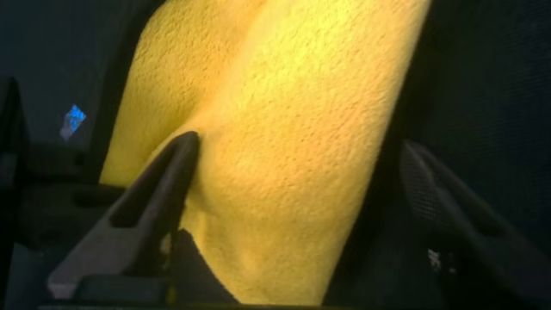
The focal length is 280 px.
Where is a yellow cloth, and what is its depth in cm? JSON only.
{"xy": [270, 74], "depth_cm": 10.9}
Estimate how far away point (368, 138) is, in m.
0.104
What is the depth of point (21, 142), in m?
0.117
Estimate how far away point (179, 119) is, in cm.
13.2
